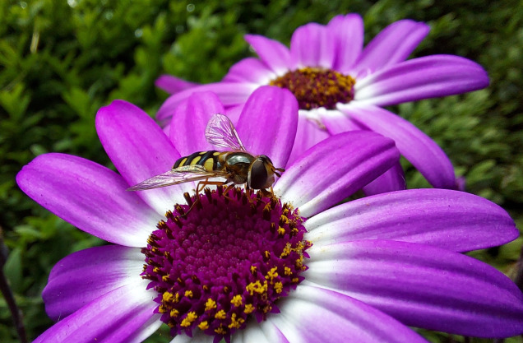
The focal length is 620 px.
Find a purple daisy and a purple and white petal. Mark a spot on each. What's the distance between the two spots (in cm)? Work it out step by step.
Purple daisy: at (349, 88), depth ≈ 8.9 cm
Purple and white petal: at (416, 220), depth ≈ 5.8 cm
Gap across the image ≈ 1.7 cm
Depth gap = 8.9 - 5.8 = 3.1 cm
Straight-line distance = √(gap across the image² + depth gap²) = √(1.7² + 3.1²) = 3.5 cm
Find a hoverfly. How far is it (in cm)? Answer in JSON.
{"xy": [219, 163], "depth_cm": 6.5}
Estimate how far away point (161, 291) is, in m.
0.062
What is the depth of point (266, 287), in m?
0.060
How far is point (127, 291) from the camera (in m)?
0.062
